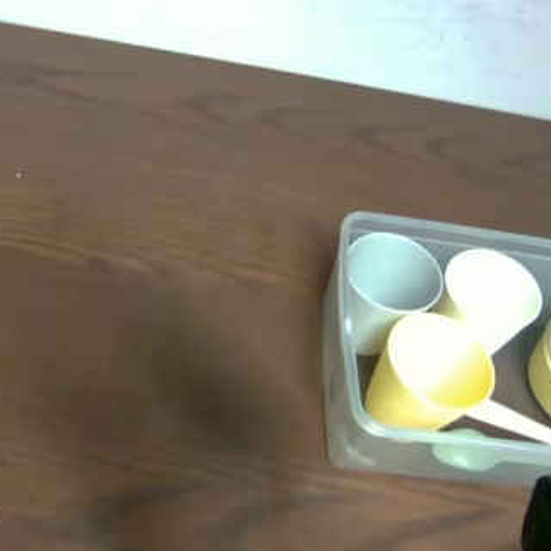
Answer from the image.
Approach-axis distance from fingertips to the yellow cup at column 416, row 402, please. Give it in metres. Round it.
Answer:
0.23 metres
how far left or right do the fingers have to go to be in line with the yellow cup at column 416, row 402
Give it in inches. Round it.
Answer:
right: 4 inches
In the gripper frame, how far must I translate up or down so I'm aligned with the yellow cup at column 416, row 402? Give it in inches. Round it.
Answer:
down: 6 inches
